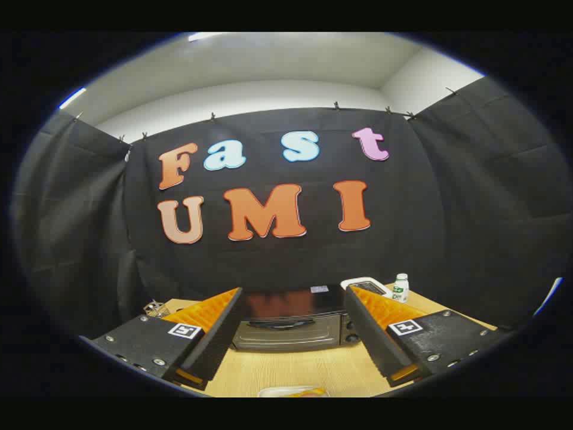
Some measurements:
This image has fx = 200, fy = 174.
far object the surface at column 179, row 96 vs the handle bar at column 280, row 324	The surface at column 179, row 96
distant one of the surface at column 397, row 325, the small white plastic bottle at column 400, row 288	The small white plastic bottle at column 400, row 288
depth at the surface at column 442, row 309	45 centimetres
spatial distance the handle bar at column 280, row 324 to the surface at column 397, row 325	41 centimetres
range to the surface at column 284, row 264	91 centimetres
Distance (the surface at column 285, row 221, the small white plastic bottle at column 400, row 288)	61 centimetres
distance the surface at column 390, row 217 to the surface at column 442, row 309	59 centimetres
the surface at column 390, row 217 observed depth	90 centimetres
